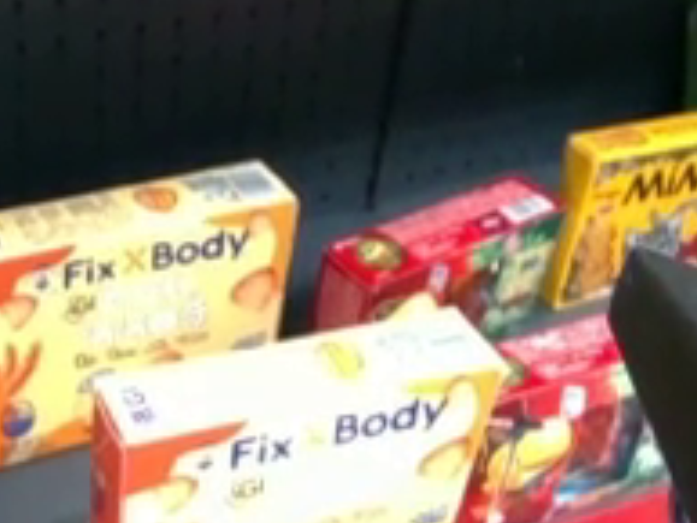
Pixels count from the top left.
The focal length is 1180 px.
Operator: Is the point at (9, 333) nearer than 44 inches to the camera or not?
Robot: yep
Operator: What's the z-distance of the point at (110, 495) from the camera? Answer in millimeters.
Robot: Roughly 457 millimeters.
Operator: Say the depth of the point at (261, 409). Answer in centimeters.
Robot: It's roughly 46.8 centimeters from the lens.
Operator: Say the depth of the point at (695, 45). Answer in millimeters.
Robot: Somewhere near 929 millimeters.
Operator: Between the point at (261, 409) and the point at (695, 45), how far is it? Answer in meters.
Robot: Roughly 0.578 meters in a straight line.
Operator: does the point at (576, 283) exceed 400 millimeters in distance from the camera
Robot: yep
